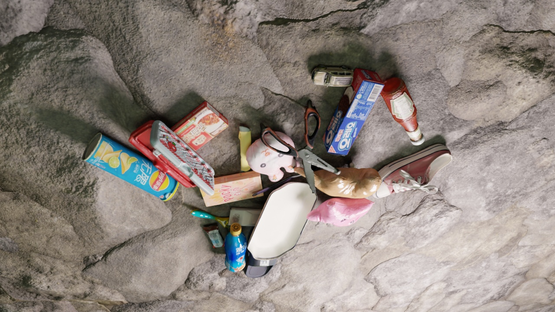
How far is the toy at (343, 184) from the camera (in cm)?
102.0
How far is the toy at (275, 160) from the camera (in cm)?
97.8
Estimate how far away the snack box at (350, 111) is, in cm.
91.9
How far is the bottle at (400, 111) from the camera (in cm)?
94.4
